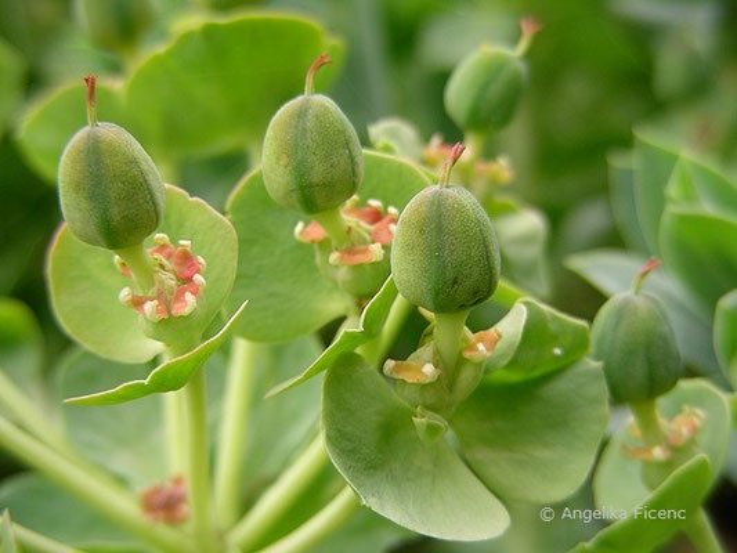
- Give me the range from the camera to the round green fruit at (445, 250).
- About 8.3 centimetres.
- the depth at the green stem at (234, 432)?
- About 10.4 centimetres.
